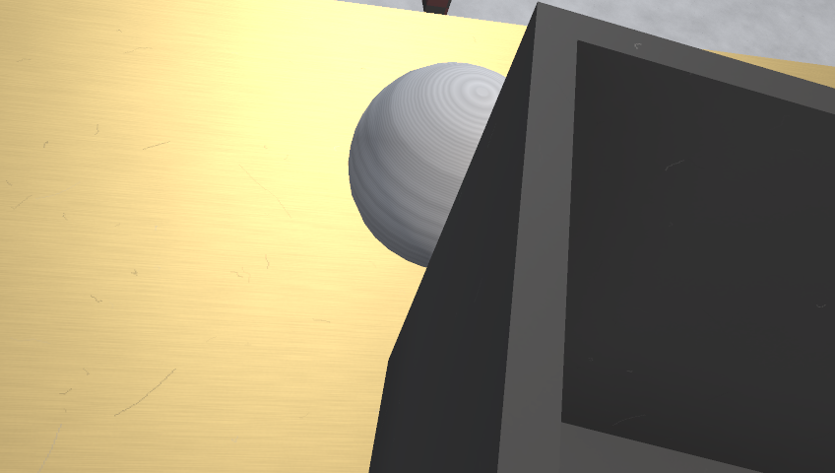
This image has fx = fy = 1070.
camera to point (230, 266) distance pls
289 millimeters.

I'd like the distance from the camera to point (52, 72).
318 millimeters.

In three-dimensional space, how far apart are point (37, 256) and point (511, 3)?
1530 millimeters.

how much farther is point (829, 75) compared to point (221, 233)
123 millimeters.

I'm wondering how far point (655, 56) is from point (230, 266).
141 millimeters.

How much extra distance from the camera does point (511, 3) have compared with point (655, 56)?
1544 millimeters.

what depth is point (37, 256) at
276 millimeters.

